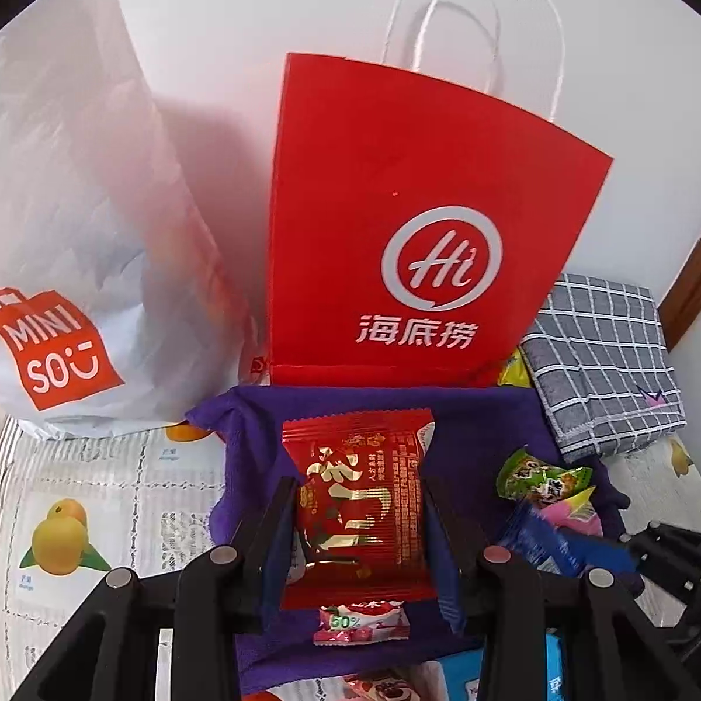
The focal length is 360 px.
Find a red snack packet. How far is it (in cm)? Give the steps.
Location: (359, 499)
Endpoints: (296, 509), (421, 508)
Apparent size = √((421 − 296)² + (509 − 508)²) = 125 px
Real size ≈ 3.8 cm
Depth = focal length × real size / apparent size = 360 × 3.8 / 125 = 10.9 cm
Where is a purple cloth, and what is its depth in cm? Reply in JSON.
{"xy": [482, 426], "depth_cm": 33.3}
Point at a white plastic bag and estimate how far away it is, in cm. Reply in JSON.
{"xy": [64, 254], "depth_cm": 12.3}
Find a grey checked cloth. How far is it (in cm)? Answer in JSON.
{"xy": [593, 346], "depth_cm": 37.6}
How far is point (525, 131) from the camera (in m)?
0.153
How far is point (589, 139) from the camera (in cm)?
25.1
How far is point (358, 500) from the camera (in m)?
0.104
